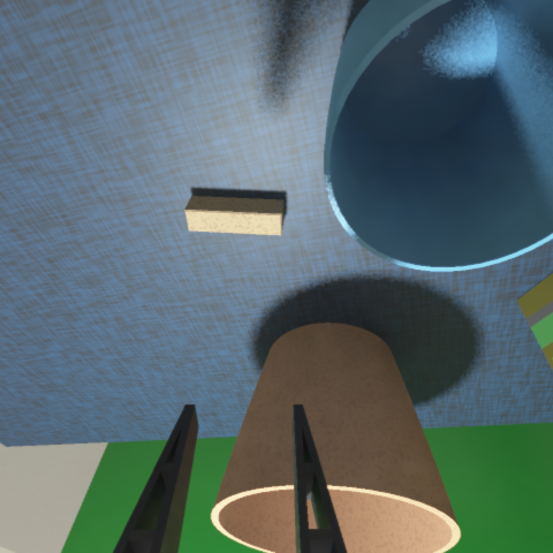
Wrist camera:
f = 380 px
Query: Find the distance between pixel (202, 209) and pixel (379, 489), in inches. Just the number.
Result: 7.3
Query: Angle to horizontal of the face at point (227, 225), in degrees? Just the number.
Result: 0
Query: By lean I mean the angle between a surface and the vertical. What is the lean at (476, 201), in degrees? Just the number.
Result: 3
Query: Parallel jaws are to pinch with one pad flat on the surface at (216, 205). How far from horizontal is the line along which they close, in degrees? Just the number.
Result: 1
